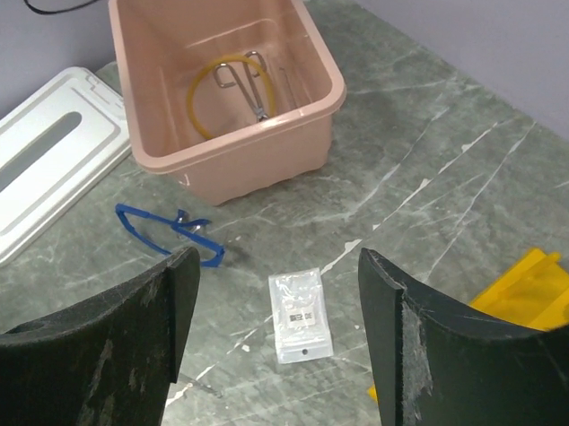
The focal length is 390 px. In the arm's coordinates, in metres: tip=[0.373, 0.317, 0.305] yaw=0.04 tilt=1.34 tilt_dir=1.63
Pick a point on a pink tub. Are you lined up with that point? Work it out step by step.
Pink tub: at (229, 161)
Spot straight below the gripper: (320, 351)
Gap right in the picture ≈ -0.082 m
Gap up in the picture ≈ 0.170 m
Picture right, in the arm's axes = (cos(yaw), sin(yaw)) = (cos(0.04), sin(0.04)) = (0.999, 0.040)
Picture up, in the arm's axes = (-sin(yaw), cos(yaw)) = (-0.040, 0.999)
Move = gap right · picture right + gap up · picture up = -0.082 · (0.999, 0.040) + 0.170 · (-0.040, 0.999) = (-0.089, 0.167) m
Target = tip + move = (0.373, 0.317) + (-0.089, 0.167) = (0.284, 0.484) m
Length of the move = √((-0.089)² + 0.167²) = 0.189 m
Lined up (within 0.02 m)? 0.189 ≥ 0.02, so no
